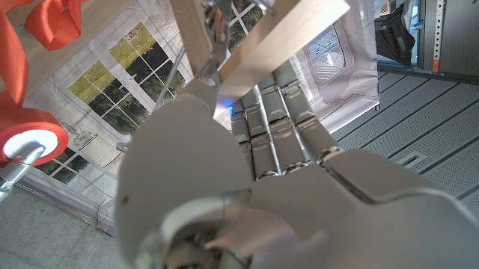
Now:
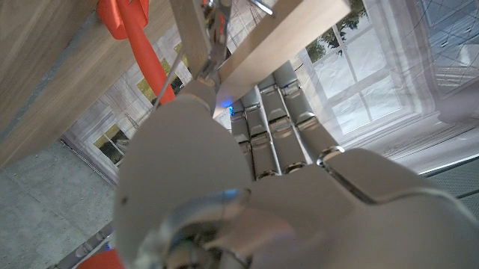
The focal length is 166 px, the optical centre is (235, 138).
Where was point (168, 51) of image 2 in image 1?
[102, 53]
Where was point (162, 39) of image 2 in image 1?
[93, 42]
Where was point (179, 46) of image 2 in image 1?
[115, 49]
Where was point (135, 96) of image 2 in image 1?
[68, 99]
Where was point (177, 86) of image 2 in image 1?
[117, 87]
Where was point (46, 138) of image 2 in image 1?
out of view
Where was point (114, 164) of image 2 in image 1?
[49, 174]
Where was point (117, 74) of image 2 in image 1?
[42, 78]
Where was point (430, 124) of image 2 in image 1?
[319, 105]
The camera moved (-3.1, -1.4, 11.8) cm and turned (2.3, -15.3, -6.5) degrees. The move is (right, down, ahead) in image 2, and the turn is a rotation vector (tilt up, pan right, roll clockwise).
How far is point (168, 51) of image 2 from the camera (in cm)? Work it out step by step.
Match in image 1: (102, 53)
Lens distortion: small, but non-square pixels can throw off triangulation
Depth by eye ≈ 54.8 cm
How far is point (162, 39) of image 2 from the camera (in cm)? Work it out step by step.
Match in image 1: (93, 42)
Lens distortion: small, but non-square pixels can throw off triangulation
Depth by eye ≈ 53.9 cm
